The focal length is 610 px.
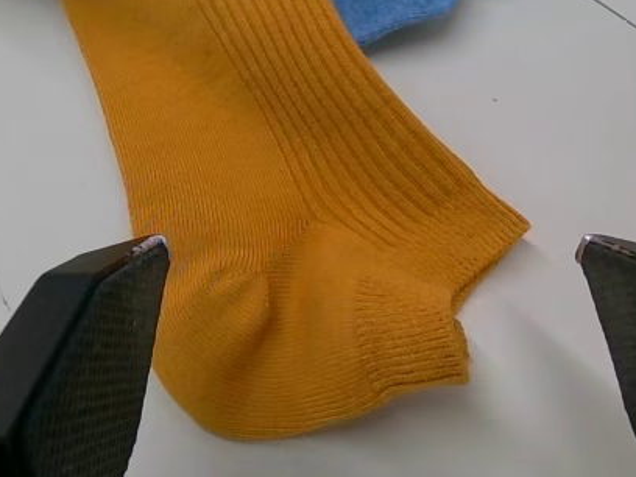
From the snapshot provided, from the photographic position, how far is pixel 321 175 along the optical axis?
0.16 m

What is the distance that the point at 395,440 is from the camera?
0.436 ft

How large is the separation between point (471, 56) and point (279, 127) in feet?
0.24

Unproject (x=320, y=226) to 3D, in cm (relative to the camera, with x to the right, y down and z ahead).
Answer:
(0.1, -0.3, 15.8)

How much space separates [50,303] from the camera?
71 millimetres

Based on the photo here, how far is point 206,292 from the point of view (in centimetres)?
13.8

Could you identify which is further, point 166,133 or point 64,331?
point 166,133

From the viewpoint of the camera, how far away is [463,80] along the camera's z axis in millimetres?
192

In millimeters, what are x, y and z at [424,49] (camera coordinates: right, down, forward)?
(35, -63, 197)

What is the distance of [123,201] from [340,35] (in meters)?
0.07

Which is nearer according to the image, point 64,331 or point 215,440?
point 64,331

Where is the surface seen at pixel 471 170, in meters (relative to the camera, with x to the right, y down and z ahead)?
(0.044, -0.020, 0.174)

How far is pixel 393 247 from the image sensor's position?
0.15 metres

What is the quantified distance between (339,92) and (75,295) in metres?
0.11

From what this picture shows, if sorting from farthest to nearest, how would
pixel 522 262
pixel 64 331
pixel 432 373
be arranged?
pixel 522 262 > pixel 432 373 > pixel 64 331

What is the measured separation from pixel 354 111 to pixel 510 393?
8.0 cm

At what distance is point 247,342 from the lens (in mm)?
133

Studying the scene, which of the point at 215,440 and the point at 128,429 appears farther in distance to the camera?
the point at 215,440

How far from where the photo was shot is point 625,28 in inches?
8.27

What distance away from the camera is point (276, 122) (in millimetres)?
170

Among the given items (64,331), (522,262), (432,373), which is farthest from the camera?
(522,262)

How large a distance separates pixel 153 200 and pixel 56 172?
0.104 feet
